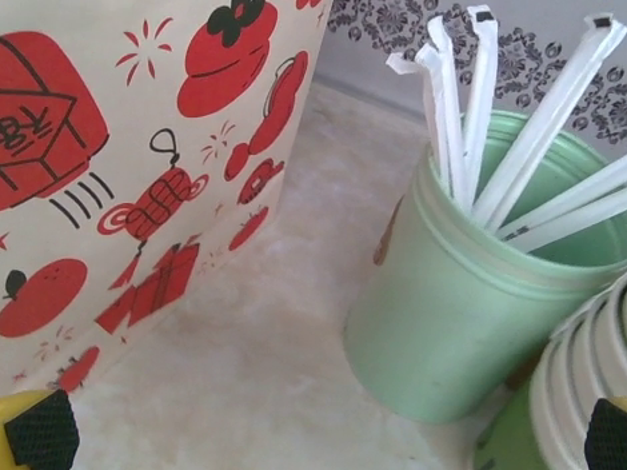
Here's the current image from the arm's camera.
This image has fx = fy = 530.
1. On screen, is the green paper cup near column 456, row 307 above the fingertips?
Yes.
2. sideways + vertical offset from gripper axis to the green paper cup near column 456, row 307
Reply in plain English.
The alignment correction needed for the green paper cup near column 456, row 307 in the tool frame is 5.8 centimeters right and 6.6 centimeters down.
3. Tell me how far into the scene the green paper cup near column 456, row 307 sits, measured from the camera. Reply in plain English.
Relative to the camera, the green paper cup near column 456, row 307 sits at a depth of 24.1 centimeters.
